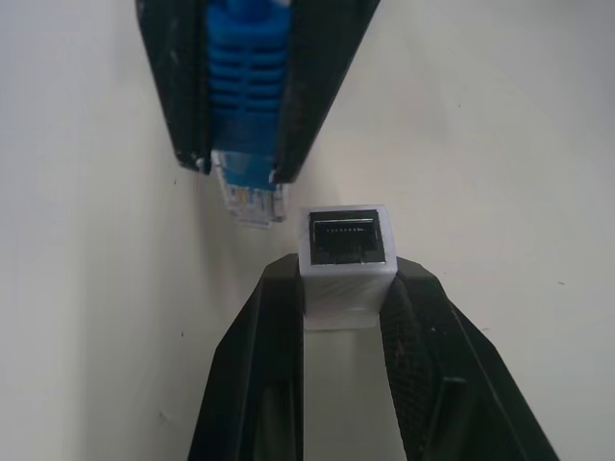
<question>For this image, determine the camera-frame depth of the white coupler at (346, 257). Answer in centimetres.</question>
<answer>8.0</answer>
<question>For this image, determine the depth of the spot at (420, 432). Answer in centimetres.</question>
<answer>6.4</answer>
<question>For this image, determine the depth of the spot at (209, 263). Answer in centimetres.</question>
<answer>11.3</answer>
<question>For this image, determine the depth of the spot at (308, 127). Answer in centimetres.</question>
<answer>5.9</answer>
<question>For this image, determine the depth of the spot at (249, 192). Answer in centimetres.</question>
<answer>7.0</answer>
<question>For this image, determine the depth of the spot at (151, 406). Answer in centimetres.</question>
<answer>9.9</answer>
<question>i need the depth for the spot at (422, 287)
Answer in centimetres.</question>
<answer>7.5</answer>
